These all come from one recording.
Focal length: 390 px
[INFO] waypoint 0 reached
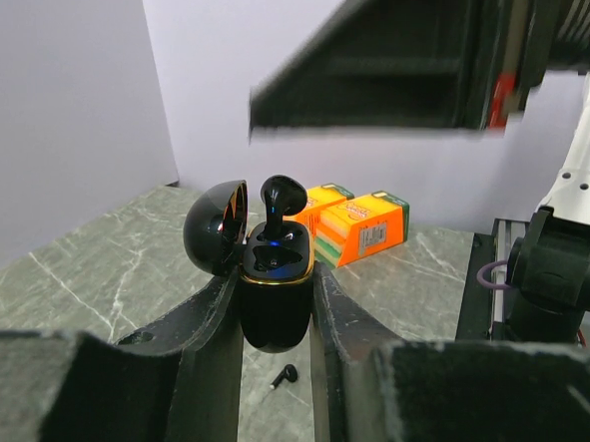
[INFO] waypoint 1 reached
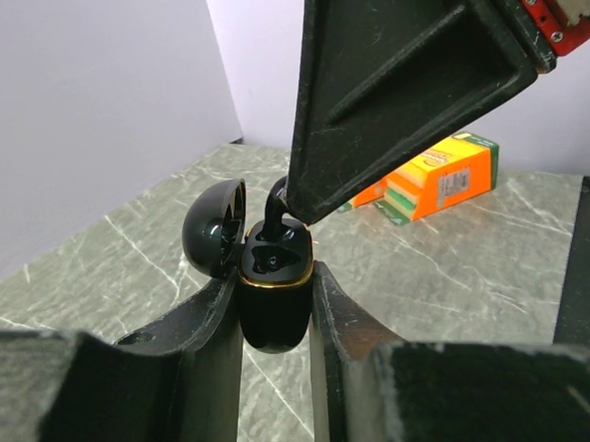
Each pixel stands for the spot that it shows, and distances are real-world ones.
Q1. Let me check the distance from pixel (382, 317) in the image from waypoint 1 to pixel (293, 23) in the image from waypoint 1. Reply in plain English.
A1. Close to 22.1 inches.

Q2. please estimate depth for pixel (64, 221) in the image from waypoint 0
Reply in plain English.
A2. Pixel (64, 221) in the image from waypoint 0 sits about 29.4 inches away.

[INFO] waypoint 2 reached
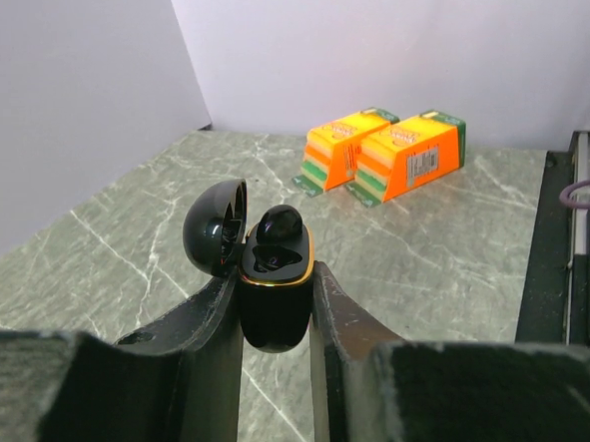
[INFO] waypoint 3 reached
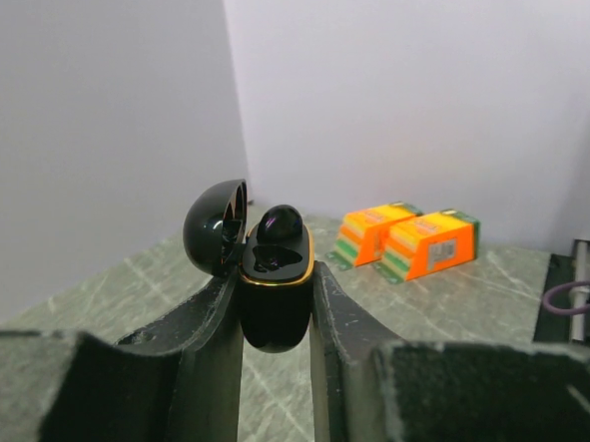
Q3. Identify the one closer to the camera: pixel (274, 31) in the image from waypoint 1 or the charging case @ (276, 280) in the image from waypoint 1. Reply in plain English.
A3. The charging case @ (276, 280) in the image from waypoint 1 is closer.

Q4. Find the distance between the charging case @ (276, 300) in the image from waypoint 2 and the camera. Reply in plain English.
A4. About 4.5 inches.

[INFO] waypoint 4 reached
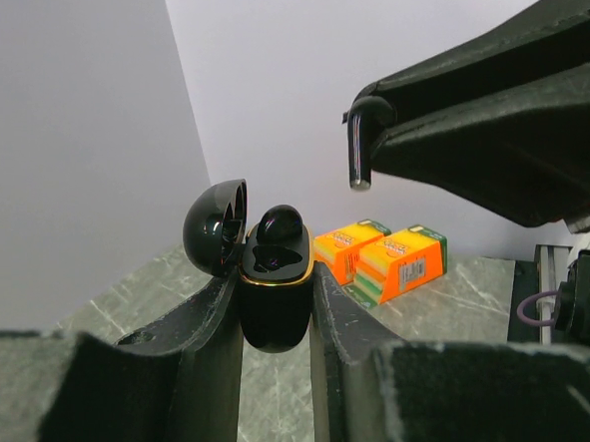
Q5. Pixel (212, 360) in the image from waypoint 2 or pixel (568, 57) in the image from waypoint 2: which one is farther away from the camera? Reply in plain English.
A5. Pixel (568, 57) in the image from waypoint 2 is the farther one.

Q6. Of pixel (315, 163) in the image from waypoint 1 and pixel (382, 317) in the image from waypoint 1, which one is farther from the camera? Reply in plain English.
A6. The farther one is pixel (382, 317) in the image from waypoint 1.

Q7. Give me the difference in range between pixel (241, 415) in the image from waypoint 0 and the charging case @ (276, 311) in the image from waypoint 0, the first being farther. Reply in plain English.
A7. 10.2 inches farther.

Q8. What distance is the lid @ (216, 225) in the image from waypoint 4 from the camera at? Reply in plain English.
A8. About 4.3 inches from the camera.

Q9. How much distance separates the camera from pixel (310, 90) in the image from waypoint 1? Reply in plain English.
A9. It's roughly 4.6 inches from the lens.

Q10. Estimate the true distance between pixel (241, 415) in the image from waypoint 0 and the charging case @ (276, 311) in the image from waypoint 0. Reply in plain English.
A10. Just about 12.2 inches.

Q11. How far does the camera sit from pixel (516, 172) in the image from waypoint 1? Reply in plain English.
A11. 22.7 inches from the camera.

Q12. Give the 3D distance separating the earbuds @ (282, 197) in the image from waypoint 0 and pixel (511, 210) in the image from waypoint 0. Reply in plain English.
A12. It's about 25.0 inches.

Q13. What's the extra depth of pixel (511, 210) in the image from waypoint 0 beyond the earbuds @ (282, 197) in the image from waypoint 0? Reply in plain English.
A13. Just about 20.2 inches.

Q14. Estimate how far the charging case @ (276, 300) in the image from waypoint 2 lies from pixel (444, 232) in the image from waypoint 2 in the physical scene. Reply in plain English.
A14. Approximately 15.1 inches.

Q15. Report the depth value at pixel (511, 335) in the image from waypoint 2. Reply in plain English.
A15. 13.0 inches from the camera.

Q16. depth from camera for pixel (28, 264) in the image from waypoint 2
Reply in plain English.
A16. It's about 22.7 inches away.

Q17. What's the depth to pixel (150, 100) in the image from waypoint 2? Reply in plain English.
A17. Somewhere near 31.0 inches.

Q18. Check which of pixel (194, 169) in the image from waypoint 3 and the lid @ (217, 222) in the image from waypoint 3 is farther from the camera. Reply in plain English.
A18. That would be pixel (194, 169) in the image from waypoint 3.

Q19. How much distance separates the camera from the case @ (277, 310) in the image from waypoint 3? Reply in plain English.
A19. Estimated at 4.6 inches.

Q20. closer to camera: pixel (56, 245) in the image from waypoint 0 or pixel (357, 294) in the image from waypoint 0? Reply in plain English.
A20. It looks like pixel (357, 294) in the image from waypoint 0 is nearer.

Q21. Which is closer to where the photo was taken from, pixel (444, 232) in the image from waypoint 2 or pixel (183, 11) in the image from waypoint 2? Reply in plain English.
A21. Pixel (444, 232) in the image from waypoint 2 is closer to the camera.

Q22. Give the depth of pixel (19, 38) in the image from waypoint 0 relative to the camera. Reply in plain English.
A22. Pixel (19, 38) in the image from waypoint 0 sits about 24.2 inches away.

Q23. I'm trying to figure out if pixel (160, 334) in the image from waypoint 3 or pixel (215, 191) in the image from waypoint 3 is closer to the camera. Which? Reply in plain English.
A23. Closer: pixel (160, 334) in the image from waypoint 3

